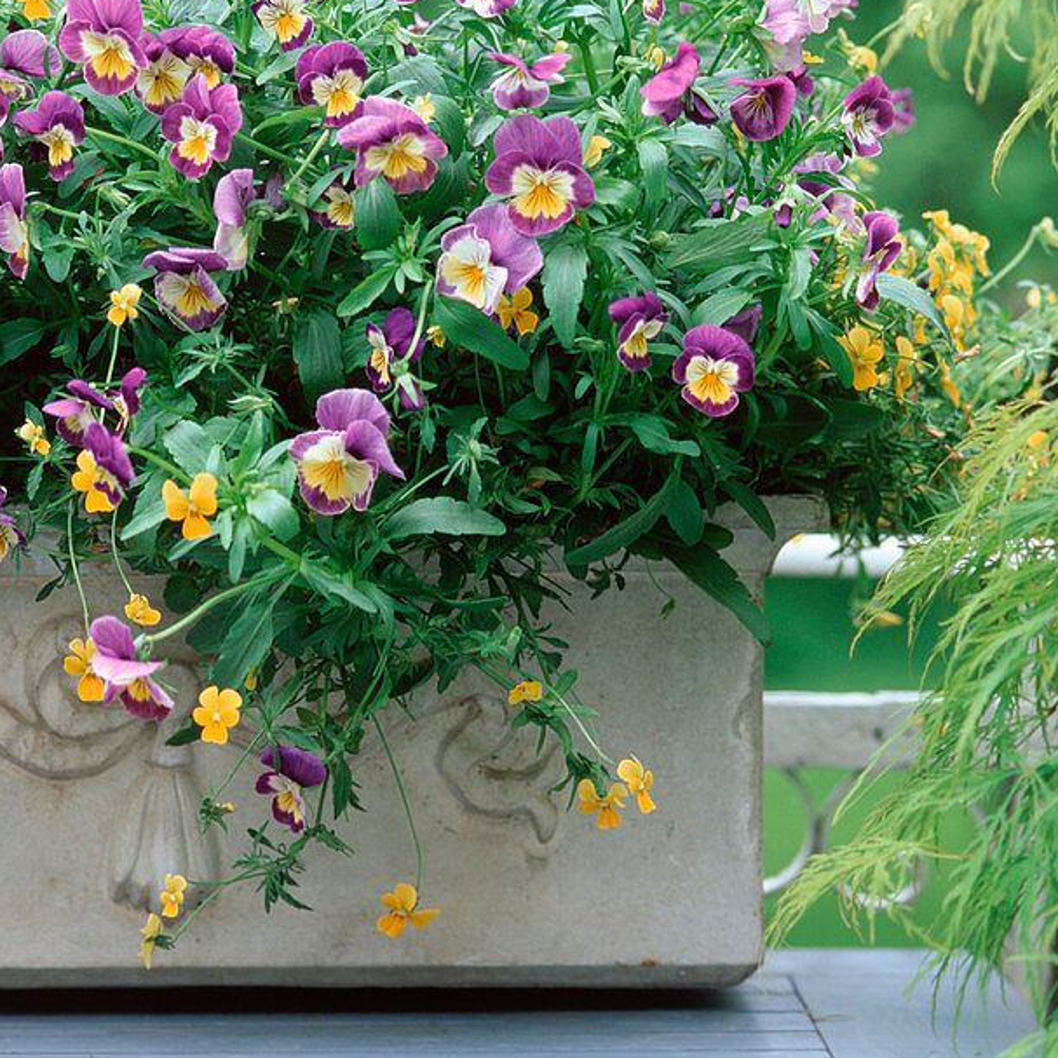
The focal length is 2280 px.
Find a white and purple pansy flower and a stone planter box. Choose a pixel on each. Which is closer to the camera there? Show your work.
White and purple pansy flower: at (344, 452), depth ≈ 78.2 cm
Stone planter box: at (94, 809), depth ≈ 91.4 cm
Comparison: 78.2 < 91.4
Answer: white and purple pansy flower
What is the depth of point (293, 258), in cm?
86.2
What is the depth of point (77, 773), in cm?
91.0
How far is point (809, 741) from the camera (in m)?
1.061
